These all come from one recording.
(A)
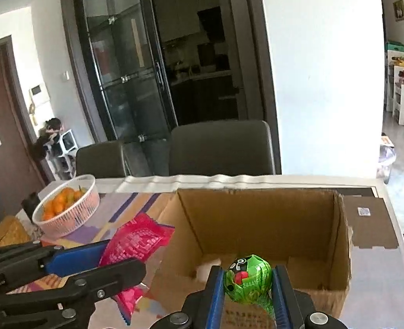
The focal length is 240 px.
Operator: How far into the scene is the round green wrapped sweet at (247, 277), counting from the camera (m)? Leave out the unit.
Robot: 0.10
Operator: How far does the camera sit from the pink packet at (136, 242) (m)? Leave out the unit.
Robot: 0.15
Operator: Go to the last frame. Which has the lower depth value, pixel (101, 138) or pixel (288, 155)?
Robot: pixel (288, 155)
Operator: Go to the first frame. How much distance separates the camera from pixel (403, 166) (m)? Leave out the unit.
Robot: 1.68
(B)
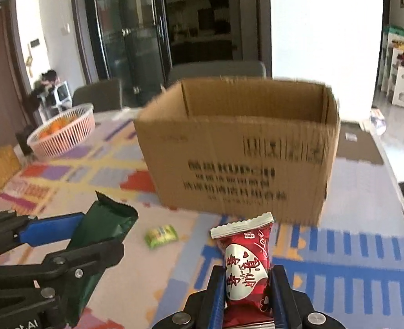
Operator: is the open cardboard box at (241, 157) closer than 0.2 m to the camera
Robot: Nope.
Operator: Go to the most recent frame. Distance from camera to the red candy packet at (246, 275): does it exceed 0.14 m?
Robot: Nope.
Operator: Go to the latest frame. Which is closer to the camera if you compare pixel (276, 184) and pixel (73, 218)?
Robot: pixel (73, 218)
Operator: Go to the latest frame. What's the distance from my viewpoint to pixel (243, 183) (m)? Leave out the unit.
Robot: 0.28
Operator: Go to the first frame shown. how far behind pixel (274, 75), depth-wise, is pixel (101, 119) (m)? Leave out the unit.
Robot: 0.81
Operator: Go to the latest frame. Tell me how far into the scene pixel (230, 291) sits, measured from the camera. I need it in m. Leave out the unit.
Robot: 0.10
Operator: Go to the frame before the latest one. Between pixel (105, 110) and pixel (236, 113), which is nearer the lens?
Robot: pixel (105, 110)
